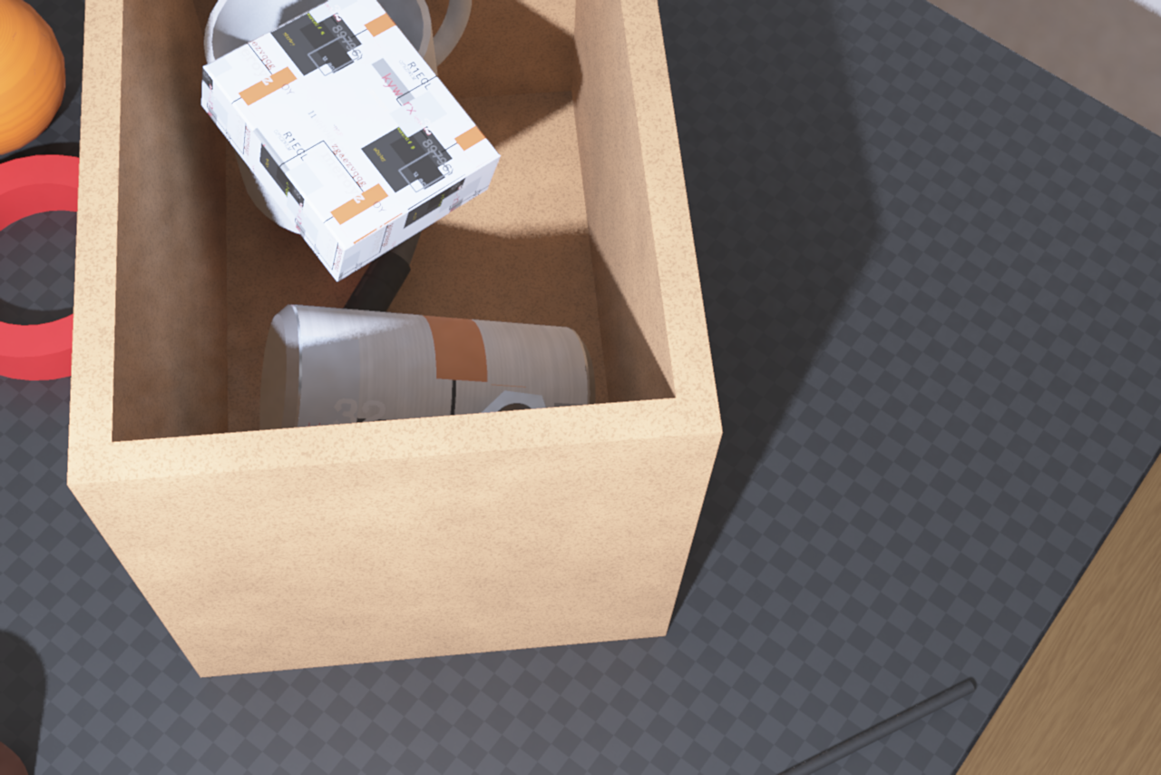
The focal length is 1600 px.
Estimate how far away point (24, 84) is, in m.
0.74
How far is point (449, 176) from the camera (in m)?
0.59
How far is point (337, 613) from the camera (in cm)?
62.0
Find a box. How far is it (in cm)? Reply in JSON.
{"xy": [348, 131], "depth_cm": 58.4}
